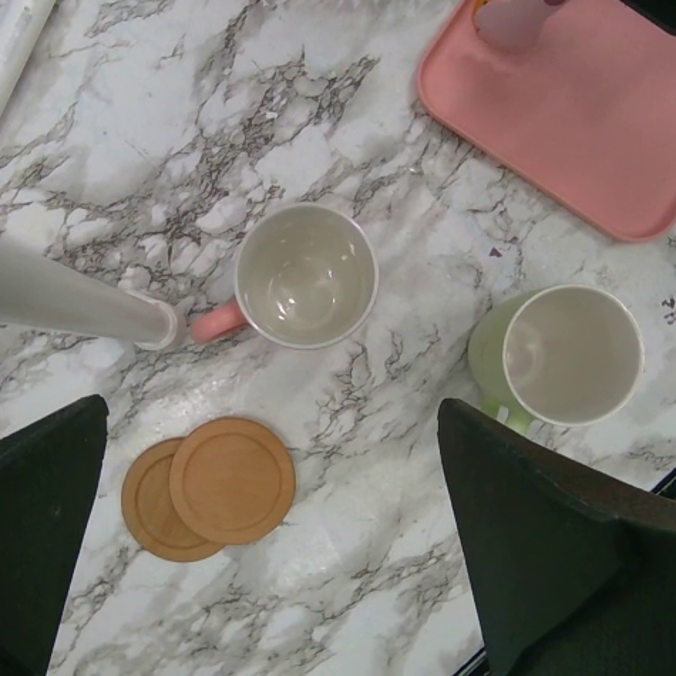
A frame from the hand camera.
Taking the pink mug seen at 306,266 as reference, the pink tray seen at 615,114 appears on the right side in the photo.
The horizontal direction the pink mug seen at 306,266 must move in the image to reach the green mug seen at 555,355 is right.
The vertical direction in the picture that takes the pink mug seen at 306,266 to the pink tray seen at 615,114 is up.
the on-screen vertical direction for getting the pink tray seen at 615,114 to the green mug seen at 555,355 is down
